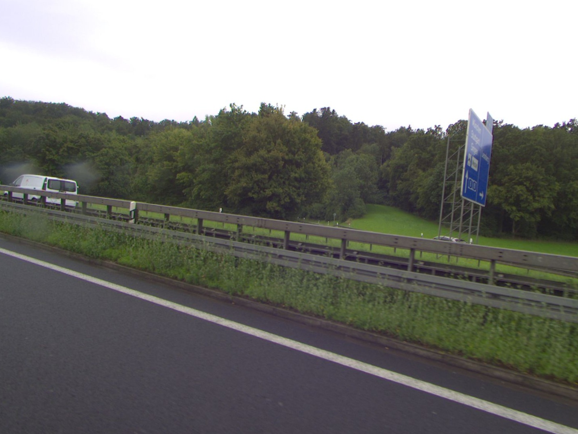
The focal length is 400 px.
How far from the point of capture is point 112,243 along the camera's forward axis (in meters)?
10.8

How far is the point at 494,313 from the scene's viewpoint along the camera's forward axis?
18.6 ft

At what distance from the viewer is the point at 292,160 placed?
39567 mm

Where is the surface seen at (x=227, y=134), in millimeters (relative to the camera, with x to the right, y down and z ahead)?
(-6080, -7909, 40665)

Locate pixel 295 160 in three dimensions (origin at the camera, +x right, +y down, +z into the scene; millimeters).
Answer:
(653, -5026, 36786)

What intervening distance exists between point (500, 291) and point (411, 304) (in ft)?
4.21

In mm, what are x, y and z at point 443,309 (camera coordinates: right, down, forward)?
(2566, 1466, 6366)

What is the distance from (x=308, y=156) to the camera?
37596 millimetres

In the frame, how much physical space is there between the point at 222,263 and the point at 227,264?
0.88 feet

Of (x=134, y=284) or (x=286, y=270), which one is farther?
(x=134, y=284)

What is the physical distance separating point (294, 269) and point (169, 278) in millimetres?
3054

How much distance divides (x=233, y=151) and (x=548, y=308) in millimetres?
36698

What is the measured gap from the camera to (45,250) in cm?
1194

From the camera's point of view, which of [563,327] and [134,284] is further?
[134,284]

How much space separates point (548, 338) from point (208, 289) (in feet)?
19.2

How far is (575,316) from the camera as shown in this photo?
16.2ft

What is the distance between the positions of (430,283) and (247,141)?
32130 mm

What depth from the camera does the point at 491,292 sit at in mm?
5614

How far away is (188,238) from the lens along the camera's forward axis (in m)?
9.36

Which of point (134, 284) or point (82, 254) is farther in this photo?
point (82, 254)

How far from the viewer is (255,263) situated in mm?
8192

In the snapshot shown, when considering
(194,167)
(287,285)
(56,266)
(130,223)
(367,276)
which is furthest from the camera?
(194,167)

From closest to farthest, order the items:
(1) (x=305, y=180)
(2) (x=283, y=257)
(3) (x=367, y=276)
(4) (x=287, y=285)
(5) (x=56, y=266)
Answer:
(3) (x=367, y=276), (4) (x=287, y=285), (2) (x=283, y=257), (5) (x=56, y=266), (1) (x=305, y=180)
